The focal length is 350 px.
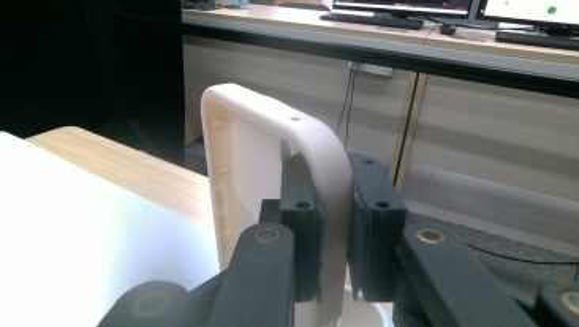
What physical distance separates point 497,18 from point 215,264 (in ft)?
4.797

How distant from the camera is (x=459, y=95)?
120.6cm

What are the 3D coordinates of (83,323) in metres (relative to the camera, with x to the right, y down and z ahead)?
(-0.162, 0.126, 0.273)

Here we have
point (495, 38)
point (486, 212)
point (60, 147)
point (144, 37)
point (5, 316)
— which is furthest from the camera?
point (486, 212)

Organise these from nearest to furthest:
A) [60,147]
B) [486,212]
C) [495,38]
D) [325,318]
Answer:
[325,318] → [60,147] → [495,38] → [486,212]

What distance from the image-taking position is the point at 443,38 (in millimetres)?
1164

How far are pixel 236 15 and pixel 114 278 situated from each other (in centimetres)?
141.7

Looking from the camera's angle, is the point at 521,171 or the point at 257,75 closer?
the point at 521,171

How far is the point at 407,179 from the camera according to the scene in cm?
155.0

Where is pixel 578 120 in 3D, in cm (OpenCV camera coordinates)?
(92.4, -13.7, 106.9)

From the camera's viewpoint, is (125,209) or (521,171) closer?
(125,209)

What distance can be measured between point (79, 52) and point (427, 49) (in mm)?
1348

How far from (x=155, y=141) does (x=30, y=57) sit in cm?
54.4

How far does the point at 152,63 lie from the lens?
4.485ft

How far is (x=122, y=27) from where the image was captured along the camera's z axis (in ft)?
4.465

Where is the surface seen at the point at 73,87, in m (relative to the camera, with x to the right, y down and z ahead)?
(-0.900, -0.317, 1.442)

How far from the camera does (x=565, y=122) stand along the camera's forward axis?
1.087m

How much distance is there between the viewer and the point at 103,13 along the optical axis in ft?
4.394

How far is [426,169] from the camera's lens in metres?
1.486

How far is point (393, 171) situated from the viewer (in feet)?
4.784

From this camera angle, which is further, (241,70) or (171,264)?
(241,70)

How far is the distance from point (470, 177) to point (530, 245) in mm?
399

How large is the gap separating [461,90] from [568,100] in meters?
0.314
